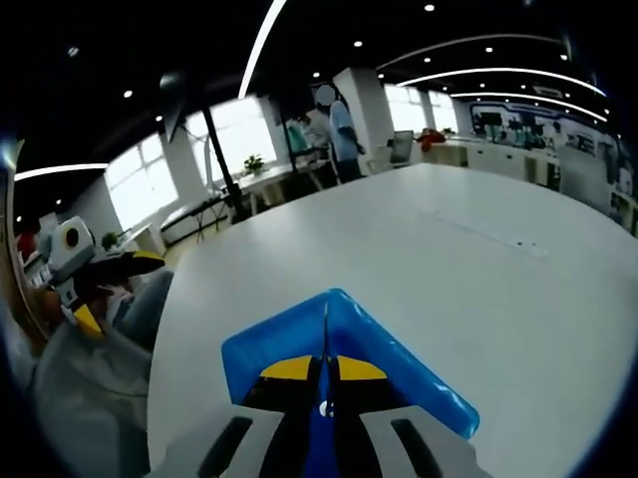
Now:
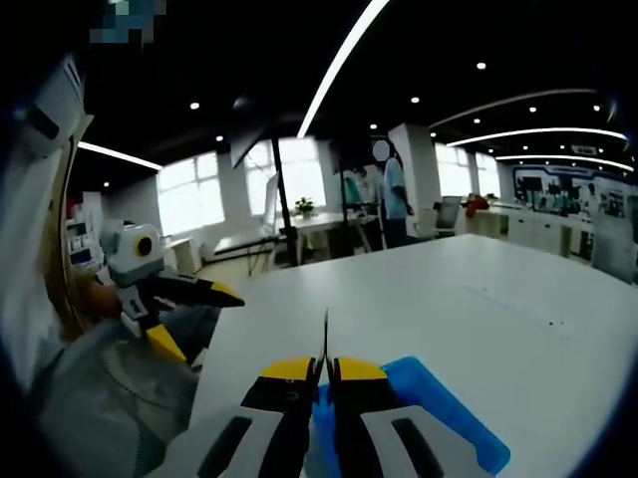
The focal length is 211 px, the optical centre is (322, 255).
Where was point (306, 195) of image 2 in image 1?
[254, 153]
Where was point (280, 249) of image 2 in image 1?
[234, 212]
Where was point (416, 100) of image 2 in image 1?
[359, 43]
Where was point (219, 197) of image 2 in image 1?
[169, 176]
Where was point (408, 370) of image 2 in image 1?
[340, 305]
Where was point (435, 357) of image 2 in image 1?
[382, 287]
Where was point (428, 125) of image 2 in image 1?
[374, 67]
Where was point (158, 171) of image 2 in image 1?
[104, 170]
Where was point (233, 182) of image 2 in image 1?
[180, 157]
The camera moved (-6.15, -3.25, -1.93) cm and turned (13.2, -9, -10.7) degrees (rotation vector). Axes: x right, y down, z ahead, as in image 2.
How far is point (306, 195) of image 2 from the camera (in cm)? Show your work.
Match in image 1: (254, 153)
Lens distortion: too large to triangulate
Depth ≈ 422.7 cm
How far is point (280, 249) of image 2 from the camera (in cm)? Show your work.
Match in image 1: (234, 212)
Lens distortion: too large to triangulate
Depth ≈ 228.9 cm
